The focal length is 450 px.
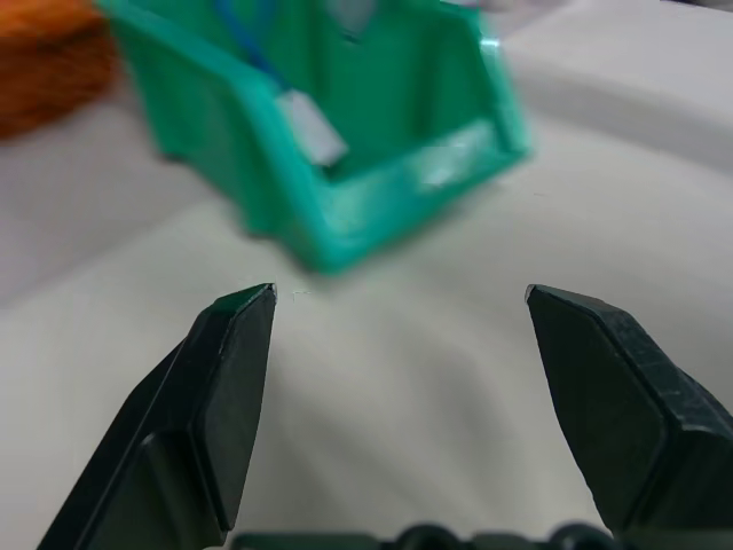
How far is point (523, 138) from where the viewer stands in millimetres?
199

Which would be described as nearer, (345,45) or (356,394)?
(356,394)

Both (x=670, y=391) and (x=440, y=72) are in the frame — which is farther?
(x=440, y=72)

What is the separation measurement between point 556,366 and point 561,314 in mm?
10

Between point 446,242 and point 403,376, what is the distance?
7.3 centimetres

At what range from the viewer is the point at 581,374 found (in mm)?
80

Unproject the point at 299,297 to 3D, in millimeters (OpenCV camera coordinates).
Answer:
(-26, 8, 177)

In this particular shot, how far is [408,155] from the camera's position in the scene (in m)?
0.180

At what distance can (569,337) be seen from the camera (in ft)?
0.280

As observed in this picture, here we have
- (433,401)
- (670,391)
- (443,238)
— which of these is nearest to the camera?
(670,391)

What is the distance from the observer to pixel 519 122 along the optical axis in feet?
0.650

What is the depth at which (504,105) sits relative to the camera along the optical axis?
19.5cm

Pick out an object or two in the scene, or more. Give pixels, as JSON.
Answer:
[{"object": "coupler", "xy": [312, 123]}]

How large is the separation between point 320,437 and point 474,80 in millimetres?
162

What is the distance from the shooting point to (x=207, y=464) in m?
0.062

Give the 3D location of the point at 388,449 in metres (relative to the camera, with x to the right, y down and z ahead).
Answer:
(0.007, 0.052, 0.134)

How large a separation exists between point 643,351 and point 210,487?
0.224 ft

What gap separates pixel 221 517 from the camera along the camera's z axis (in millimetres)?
67
